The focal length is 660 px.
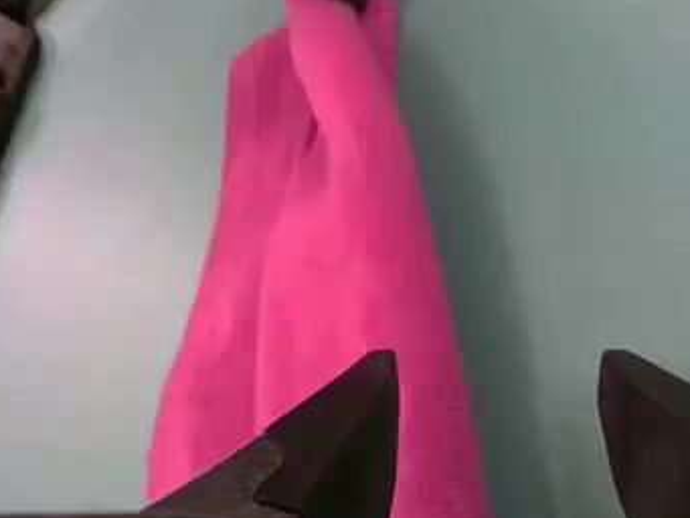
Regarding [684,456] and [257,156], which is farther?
[257,156]

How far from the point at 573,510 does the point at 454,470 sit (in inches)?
0.93

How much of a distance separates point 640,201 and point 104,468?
205mm

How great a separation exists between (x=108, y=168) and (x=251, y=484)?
0.985ft

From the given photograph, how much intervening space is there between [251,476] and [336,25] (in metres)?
0.141

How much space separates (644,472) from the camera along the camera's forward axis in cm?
8.2

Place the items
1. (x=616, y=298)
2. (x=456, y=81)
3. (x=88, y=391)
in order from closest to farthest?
(x=616, y=298)
(x=456, y=81)
(x=88, y=391)

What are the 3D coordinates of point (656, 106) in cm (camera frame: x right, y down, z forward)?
(6.5, -3.2, 12.9)

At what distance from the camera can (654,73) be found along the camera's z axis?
132 millimetres

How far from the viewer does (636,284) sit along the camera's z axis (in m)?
0.121

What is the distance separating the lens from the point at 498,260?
0.489 feet

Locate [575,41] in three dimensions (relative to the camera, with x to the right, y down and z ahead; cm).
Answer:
(5.5, -5.2, 15.1)

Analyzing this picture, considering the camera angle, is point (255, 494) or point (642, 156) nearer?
point (255, 494)

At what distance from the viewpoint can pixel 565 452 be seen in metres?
0.122

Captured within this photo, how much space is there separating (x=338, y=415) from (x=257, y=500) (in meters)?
0.021

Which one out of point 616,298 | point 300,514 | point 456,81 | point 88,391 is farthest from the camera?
point 88,391

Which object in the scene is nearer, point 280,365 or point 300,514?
point 300,514

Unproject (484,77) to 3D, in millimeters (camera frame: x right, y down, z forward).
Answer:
(37, -48, 171)

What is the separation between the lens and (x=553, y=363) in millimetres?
129

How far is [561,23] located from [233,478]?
136mm

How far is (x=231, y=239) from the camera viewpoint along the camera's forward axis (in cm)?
20.6

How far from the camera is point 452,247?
0.162 meters

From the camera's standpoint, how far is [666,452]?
0.075 metres
